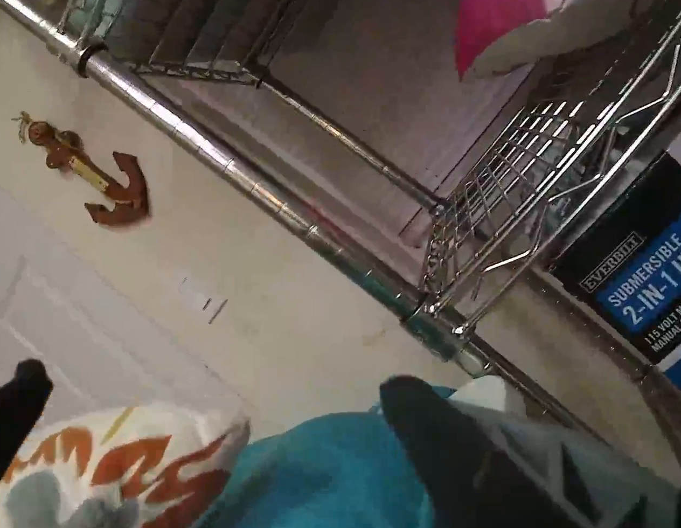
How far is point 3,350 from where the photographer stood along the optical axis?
1233 mm

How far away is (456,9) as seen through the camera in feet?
2.896

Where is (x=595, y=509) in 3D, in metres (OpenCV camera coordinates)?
(0.036, 0.034, 0.075)

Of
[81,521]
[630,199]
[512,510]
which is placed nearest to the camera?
[512,510]

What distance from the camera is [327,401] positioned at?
1.051 metres

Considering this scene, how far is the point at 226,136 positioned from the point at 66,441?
2.758ft

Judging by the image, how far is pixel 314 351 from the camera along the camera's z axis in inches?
40.29

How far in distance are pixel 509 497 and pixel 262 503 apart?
0.437 feet

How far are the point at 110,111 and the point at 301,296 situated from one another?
52.1 centimetres

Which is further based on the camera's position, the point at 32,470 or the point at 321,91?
the point at 321,91

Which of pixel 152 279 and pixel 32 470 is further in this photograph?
pixel 152 279

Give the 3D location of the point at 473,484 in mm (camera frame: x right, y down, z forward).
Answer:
(23, 36, 90)

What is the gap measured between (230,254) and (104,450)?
2.807ft

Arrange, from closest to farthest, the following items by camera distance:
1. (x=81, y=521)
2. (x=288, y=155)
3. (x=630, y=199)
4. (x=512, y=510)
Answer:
(x=512, y=510) → (x=81, y=521) → (x=630, y=199) → (x=288, y=155)

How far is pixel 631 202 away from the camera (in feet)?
1.252

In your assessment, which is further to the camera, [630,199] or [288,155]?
[288,155]

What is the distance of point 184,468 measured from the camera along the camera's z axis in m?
0.152

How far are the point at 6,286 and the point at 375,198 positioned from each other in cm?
92.1

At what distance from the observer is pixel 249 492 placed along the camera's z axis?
204 mm

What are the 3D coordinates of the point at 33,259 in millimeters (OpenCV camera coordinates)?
(-701, -8, 1107)

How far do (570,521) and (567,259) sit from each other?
0.360 metres

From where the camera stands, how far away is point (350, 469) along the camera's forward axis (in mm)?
200

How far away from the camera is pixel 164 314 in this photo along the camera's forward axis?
3.517 ft
